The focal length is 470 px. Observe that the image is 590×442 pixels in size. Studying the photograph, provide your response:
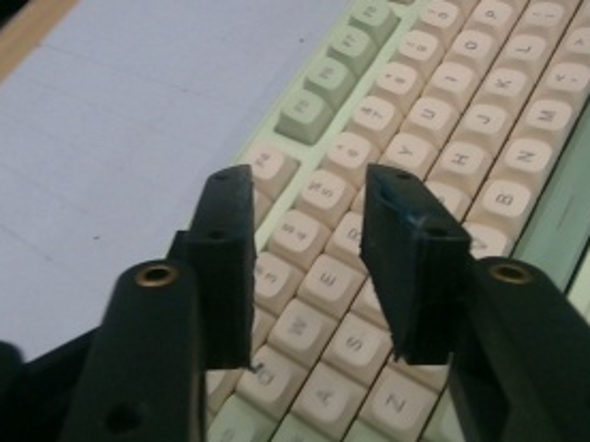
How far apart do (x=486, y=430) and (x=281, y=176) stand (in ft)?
0.406

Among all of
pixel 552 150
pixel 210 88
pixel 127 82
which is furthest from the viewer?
pixel 127 82

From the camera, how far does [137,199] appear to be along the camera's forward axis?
23.9cm

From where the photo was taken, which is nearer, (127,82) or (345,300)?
(345,300)

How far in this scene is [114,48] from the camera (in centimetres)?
31.1

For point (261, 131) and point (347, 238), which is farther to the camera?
point (261, 131)

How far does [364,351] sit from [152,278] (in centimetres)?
8.4

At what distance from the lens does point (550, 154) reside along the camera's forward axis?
0.160m

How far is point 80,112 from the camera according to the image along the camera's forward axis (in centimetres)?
28.7

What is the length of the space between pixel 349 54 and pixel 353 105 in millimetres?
23

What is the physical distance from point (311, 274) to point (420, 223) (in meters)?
0.077

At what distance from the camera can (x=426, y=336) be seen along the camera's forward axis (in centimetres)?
8.6

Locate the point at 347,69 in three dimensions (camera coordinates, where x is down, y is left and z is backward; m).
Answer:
(-0.063, -0.022, -0.194)

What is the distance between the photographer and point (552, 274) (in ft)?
0.465

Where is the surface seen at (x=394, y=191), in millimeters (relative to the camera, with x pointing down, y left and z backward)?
(-6, -21, -98)

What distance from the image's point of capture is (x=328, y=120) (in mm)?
190

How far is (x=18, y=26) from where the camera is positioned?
39.9 cm

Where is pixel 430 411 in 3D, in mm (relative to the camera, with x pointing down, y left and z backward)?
(55, -39, -133)

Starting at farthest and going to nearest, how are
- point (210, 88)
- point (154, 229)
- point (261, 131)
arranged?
point (210, 88) → point (154, 229) → point (261, 131)

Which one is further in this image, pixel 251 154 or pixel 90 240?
pixel 90 240

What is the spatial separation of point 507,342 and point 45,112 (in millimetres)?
312

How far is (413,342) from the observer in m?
0.087

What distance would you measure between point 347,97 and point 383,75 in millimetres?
17
